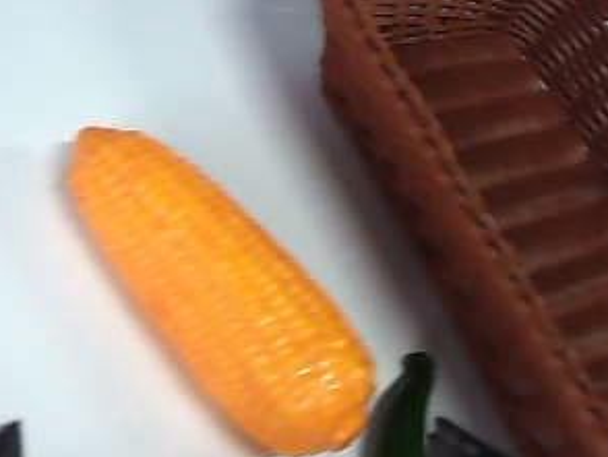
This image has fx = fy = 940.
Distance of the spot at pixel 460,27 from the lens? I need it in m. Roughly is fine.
That's 0.47 m.
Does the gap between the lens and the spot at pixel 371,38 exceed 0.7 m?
no
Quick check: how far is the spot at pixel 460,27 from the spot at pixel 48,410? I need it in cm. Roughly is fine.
roughly 29 cm
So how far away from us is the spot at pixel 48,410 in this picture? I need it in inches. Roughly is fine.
12 in.
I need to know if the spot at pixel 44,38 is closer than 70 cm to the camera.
yes
